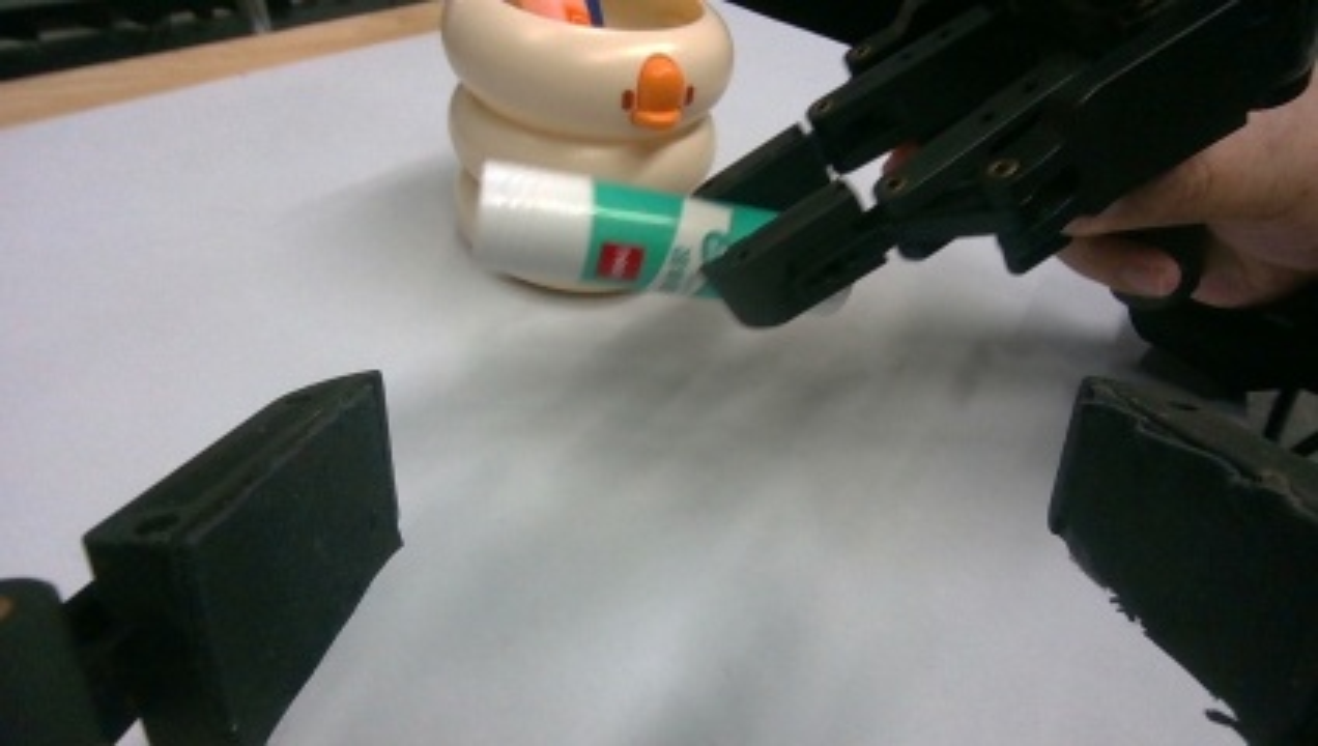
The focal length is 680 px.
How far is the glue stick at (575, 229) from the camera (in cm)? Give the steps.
Real size: about 5.8 cm
Opposite edges: (476, 213), (721, 254)
Size in the image = sqrt((721 - 476)^2 + (254 - 213)^2) = 248 px
Distance from the camera = focal length * real size / size in the image = 680 * 5.8 / 248 = 15.9 cm
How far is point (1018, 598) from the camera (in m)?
0.198
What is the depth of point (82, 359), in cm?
21.1
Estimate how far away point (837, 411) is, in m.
0.245
